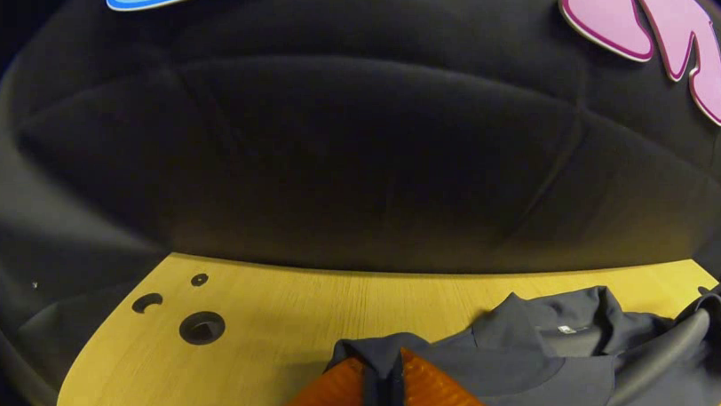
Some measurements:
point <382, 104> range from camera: 19.5 cm.
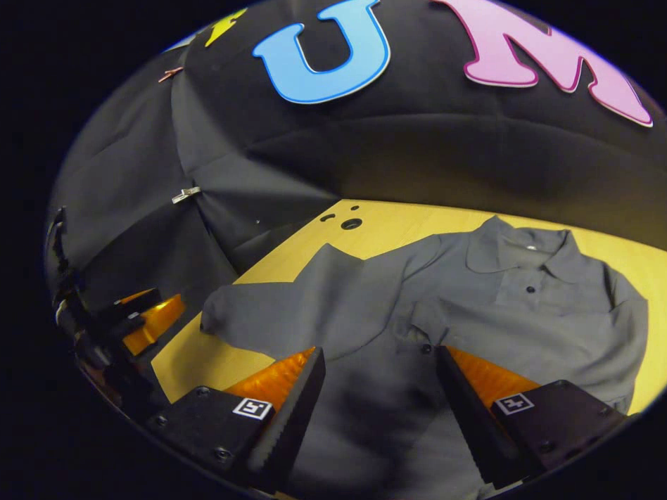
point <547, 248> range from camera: 26.4 cm.
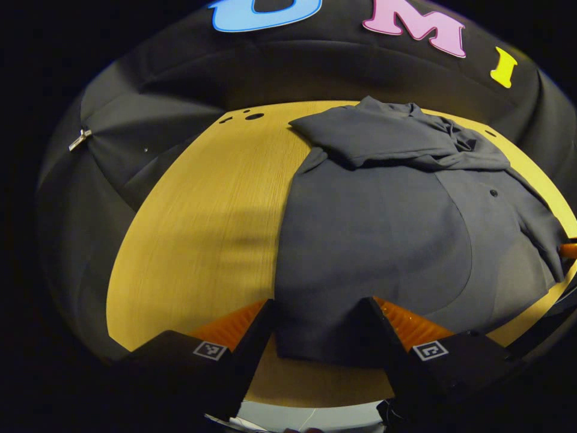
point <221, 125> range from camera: 47.4 cm.
